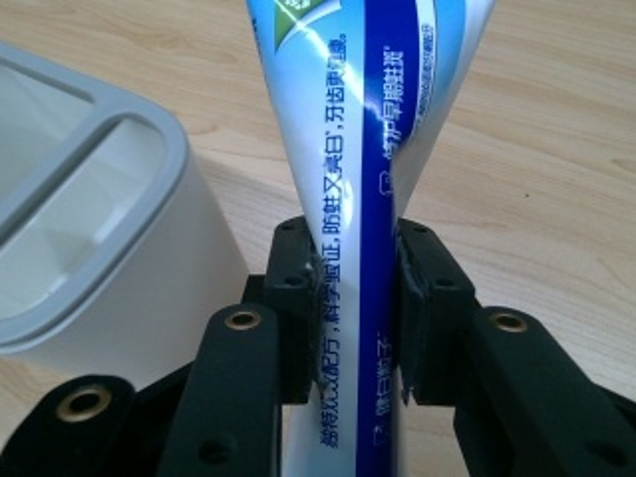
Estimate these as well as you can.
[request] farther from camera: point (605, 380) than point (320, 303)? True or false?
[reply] true
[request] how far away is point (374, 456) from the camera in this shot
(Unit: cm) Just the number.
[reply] 8.4
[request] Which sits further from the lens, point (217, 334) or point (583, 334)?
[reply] point (583, 334)
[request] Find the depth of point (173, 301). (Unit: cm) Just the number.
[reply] 13.4
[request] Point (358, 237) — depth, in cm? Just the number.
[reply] 8.4
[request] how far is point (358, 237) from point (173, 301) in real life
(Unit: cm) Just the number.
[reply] 7.5
